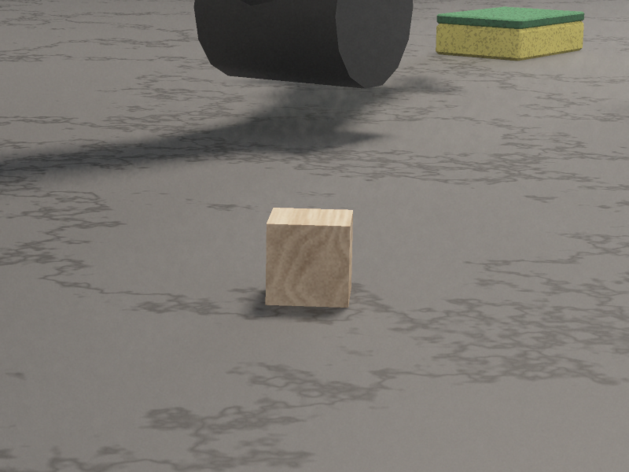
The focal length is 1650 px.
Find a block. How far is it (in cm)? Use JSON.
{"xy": [309, 257], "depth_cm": 42.7}
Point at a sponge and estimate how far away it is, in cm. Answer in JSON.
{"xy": [509, 33], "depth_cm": 103.9}
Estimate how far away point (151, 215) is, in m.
0.54
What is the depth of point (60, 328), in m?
0.41
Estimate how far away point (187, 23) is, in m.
1.27
